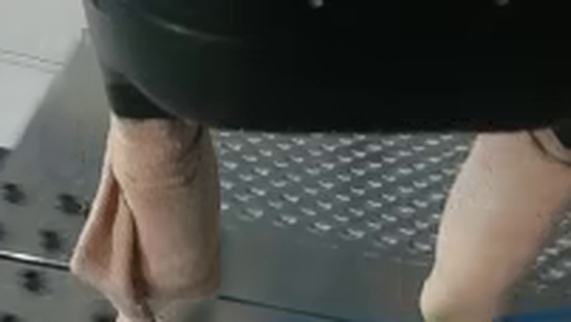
Where along the depth axis is the surface at [4, 69], counting from the camera? 1.733m
Nearer to camera: the surface at [40, 165], or the surface at [4, 66]? the surface at [40, 165]
Please estimate how far the surface at [4, 69] lies from the surface at [15, 221]. 1.368m
